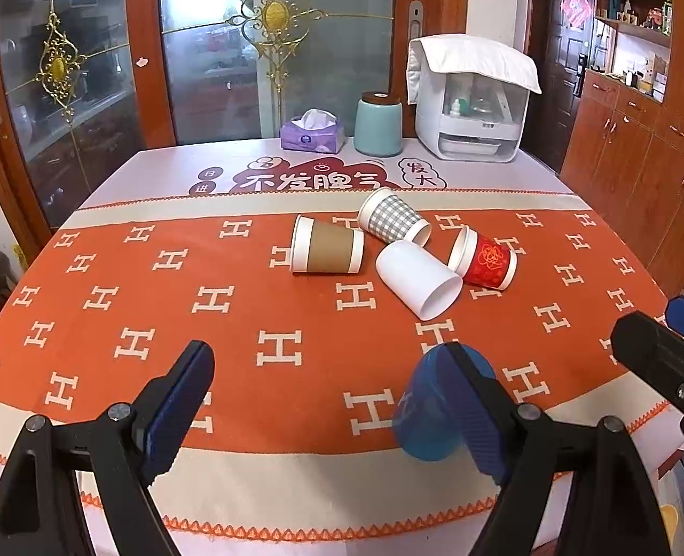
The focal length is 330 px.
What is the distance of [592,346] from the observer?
1.100 ft

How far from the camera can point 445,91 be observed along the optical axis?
23.61 inches

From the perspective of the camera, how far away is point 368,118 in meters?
0.66

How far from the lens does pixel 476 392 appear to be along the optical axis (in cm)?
8.6

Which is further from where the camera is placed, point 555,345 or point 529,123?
point 529,123

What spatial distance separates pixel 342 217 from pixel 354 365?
10.45 inches

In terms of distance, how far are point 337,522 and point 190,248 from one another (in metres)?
0.40

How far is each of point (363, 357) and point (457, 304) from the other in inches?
5.56

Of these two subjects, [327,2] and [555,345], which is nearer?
[555,345]

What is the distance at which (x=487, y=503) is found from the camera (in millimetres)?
218

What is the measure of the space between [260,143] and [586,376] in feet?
2.68

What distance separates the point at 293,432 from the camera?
0.27 meters

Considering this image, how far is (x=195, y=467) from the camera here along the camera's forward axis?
235mm

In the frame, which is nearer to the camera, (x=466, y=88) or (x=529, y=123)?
(x=466, y=88)

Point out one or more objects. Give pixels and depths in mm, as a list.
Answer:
- cup (419,424): 224 mm

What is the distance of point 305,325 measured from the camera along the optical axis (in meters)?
0.36

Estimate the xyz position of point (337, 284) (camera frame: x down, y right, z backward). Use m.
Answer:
(0.008, -0.005, -0.412)

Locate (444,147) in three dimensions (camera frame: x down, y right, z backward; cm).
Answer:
(-29.8, 24.2, -69.6)
